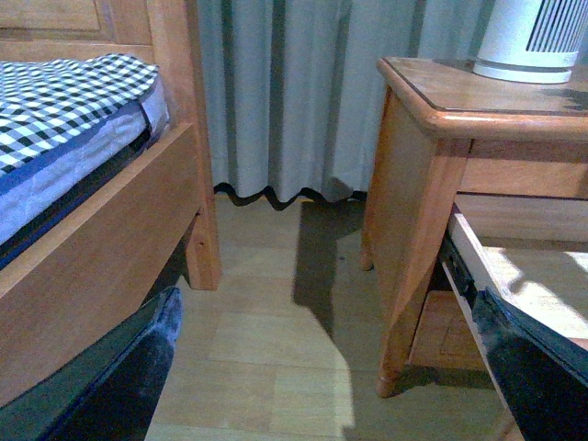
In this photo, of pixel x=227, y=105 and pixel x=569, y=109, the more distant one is pixel x=227, y=105.
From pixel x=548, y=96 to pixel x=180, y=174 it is 50 cm.
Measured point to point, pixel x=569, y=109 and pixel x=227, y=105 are 81 cm apart.
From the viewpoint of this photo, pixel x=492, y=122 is 35 cm away.
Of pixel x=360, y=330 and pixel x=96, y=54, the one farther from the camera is pixel x=360, y=330.
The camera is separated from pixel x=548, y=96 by 43 cm.
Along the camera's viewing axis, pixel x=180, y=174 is 56 cm out.
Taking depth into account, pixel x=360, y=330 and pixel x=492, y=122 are 52 cm apart.
